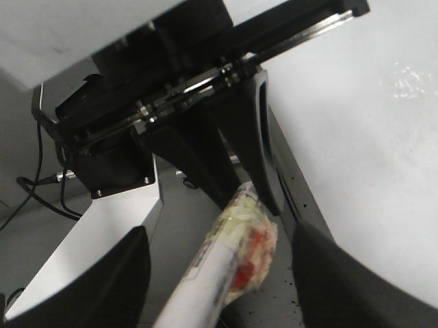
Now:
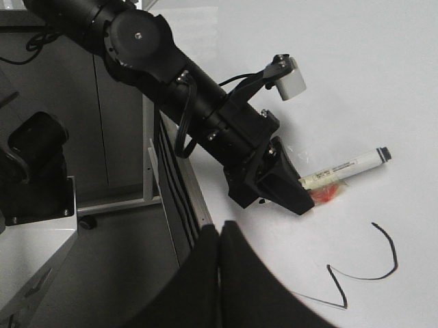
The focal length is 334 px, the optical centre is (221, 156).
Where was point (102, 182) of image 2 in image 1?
hidden
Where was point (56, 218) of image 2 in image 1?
[138, 187]
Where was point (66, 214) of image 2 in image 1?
[147, 182]
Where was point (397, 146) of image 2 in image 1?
out of view
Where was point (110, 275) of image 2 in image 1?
hidden
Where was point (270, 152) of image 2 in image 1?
moved
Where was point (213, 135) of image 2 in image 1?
moved
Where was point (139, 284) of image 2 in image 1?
hidden
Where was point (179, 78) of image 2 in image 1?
moved
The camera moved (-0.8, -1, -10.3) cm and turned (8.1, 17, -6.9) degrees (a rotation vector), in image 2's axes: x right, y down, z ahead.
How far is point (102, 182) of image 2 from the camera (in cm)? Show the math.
Same point in image 1: hidden, so can't triangulate
Estimated depth ≈ 136.3 cm
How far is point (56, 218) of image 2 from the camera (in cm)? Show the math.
Same point in image 1: (138, 187)
Lens distortion: small
With the camera's turn undone = (138, 187) rotated by (-8.1, -17, 6.9) degrees = (10, 225)
Shift in x = 10 − 56 = -46 px
Pixels from centre = 10 − 221 = -211 px
Depth = (focal length × move right − pixels from centre × move ahead) / shift = (334 × (-0.8) − (-211) × (-10.3)) / (-46) = (-267.2 − 2173.3) / (-46) = -2440.5 / (-46) = 53.1 cm
